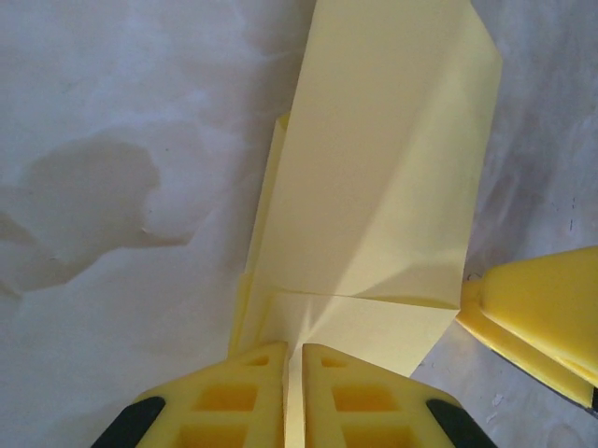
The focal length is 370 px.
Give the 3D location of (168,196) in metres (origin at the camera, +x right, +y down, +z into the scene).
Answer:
(-0.029, -0.007, 0.086)

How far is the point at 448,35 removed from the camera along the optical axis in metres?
0.13

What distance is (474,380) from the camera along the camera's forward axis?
175 millimetres

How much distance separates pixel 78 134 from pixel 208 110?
0.03 m

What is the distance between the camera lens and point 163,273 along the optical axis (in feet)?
0.28

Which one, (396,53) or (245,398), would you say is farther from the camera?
(396,53)

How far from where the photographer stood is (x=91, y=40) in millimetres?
75

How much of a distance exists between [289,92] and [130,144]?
0.150 feet

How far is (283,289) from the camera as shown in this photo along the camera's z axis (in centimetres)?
9.8

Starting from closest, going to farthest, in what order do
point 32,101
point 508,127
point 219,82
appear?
point 32,101 → point 219,82 → point 508,127

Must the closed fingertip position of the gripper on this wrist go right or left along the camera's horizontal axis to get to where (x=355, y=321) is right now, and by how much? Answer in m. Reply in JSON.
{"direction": "right", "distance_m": 0.018}

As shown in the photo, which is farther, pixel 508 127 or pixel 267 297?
pixel 508 127

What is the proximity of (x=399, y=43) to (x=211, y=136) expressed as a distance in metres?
0.07

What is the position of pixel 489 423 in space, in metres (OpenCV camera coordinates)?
(0.101, 0.101, 0.187)

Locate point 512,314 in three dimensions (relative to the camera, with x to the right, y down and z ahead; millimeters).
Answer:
(61, 24, 101)

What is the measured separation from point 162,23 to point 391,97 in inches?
2.77

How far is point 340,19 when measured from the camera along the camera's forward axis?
10.3 centimetres

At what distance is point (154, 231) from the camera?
85 millimetres

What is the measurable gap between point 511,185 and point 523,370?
0.286 feet

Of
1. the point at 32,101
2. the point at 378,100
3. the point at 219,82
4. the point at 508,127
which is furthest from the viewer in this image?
the point at 508,127

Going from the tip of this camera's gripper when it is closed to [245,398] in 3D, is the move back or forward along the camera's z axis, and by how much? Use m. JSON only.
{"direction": "back", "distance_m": 0.022}

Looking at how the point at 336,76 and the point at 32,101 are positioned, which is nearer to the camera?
the point at 32,101

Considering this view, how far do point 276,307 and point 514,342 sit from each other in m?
0.11

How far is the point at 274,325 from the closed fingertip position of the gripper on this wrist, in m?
0.01

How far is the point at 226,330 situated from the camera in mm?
97

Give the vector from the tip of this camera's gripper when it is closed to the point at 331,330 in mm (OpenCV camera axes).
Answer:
(10, -4, 12)

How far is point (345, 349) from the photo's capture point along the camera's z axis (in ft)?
0.36
